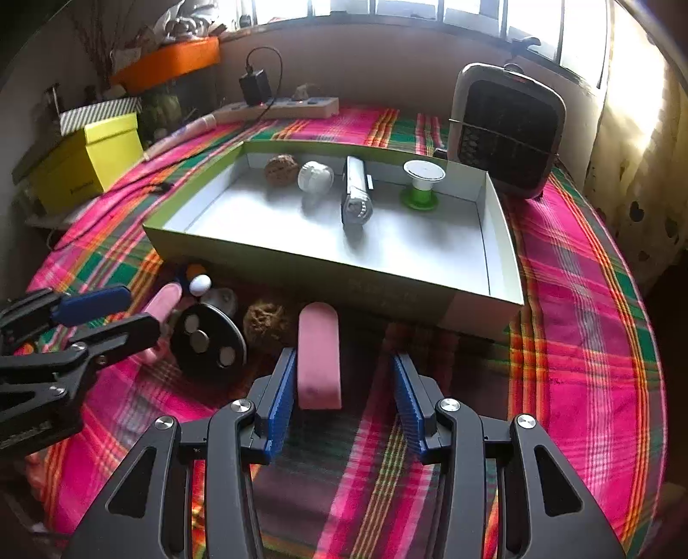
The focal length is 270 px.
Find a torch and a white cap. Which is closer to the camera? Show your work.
Torch: pixel (356, 198), depth ≈ 17.1 cm
White cap: pixel (316, 177), depth ≈ 20.0 cm
Depths: 17.1 < 20.0
Closer to the camera: torch
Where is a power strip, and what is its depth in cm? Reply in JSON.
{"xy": [280, 109], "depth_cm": 37.7}
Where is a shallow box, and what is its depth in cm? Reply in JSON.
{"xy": [336, 275], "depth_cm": 12.6}
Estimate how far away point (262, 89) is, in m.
0.376
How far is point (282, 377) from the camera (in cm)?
9.5
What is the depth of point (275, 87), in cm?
47.0
